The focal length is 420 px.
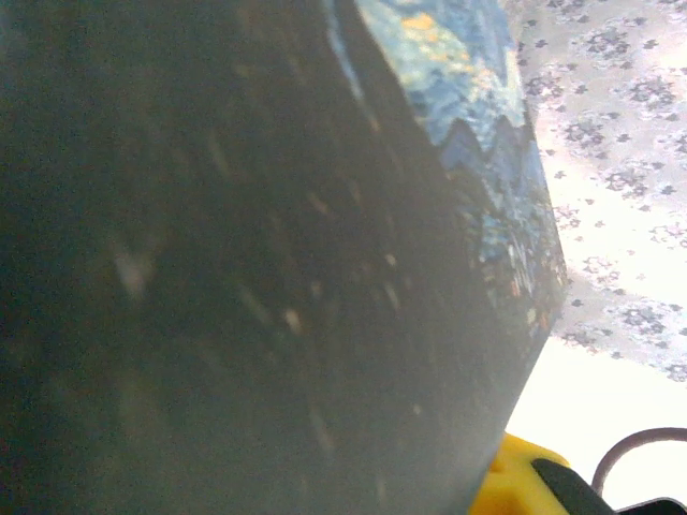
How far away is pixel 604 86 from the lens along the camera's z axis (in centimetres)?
55.7

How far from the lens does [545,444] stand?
2.088 ft

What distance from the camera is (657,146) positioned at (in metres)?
0.535

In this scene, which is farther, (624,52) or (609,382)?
(609,382)

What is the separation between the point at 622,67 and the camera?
1.788 ft

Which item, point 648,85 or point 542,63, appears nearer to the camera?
point 648,85

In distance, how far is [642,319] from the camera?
1.845 ft

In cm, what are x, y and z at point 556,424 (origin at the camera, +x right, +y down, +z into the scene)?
(31.2, 25.0, 62.7)

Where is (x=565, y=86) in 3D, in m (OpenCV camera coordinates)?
(0.300, -0.239, 0.579)

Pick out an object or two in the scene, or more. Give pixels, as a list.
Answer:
- box (269, 269)

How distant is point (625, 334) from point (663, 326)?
0.148ft

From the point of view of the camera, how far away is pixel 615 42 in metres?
0.546

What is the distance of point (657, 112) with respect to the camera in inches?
20.93

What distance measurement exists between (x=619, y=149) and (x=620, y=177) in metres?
0.037

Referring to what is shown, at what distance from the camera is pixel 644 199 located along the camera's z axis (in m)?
0.548

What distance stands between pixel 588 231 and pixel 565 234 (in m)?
0.030

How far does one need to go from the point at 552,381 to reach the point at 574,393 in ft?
0.108
